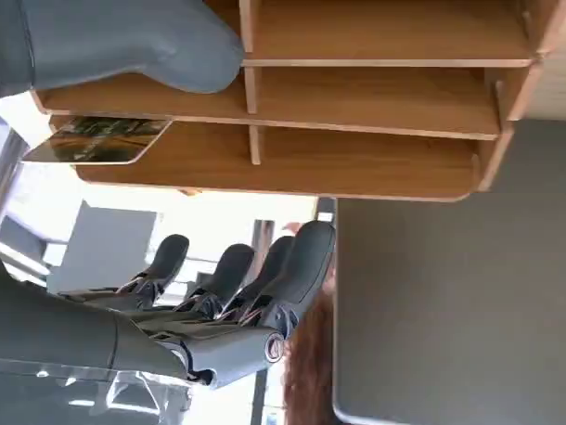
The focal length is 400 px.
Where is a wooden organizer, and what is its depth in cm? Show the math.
Position in the image: (368, 109)
Opposite edges: (38, 100), (527, 100)
Size in pixels = 527 − 38 = 489 px
Actual size ≈ 20.6 cm
Depth = focal length × actual size ÷ size in pixels = 400 × 20.6 ÷ 489 = 16.9 cm
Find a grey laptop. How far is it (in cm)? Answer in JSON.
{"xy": [483, 327], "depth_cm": 18.0}
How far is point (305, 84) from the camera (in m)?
0.177
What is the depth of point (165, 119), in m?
0.180
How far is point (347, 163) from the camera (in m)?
0.189
